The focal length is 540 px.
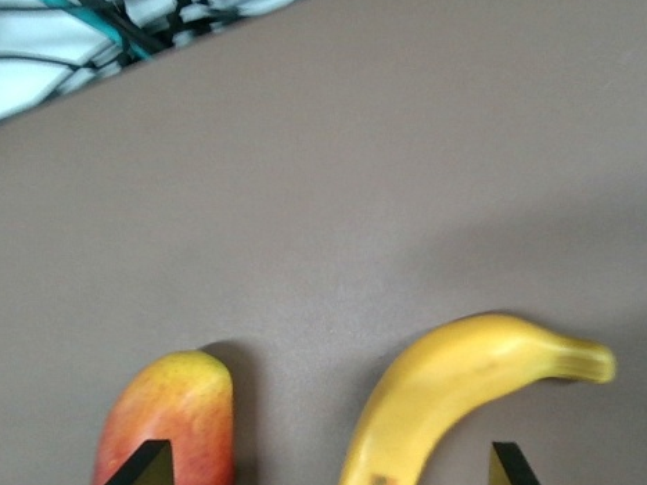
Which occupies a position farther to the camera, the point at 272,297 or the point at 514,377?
the point at 272,297

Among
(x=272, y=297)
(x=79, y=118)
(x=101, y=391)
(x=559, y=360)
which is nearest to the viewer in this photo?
(x=559, y=360)

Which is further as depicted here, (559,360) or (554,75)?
(554,75)

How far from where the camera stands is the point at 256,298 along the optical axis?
11.05 inches

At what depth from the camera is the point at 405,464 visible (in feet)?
0.718

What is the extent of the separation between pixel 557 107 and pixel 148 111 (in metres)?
0.216

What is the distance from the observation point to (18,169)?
0.329m

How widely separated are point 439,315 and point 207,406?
116mm

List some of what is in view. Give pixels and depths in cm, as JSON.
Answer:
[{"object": "banana", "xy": [391, 449], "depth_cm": 22.0}, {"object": "red-yellow mango", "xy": [202, 442], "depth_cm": 23.7}]

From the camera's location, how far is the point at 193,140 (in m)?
0.300

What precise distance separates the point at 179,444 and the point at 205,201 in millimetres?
125

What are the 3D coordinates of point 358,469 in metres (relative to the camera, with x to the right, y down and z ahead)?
(0.015, 0.096, 0.222)

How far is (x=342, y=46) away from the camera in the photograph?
28.3 centimetres

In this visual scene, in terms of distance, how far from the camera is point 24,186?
32.7cm

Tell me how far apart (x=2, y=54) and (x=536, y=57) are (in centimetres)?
30.7

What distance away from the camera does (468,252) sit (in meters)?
0.254

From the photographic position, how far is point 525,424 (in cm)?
23.9

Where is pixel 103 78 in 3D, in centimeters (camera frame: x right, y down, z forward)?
(-12.6, -9.4, 32.2)
